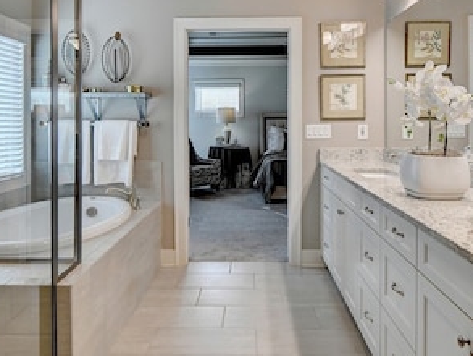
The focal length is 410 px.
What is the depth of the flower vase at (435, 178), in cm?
177.6
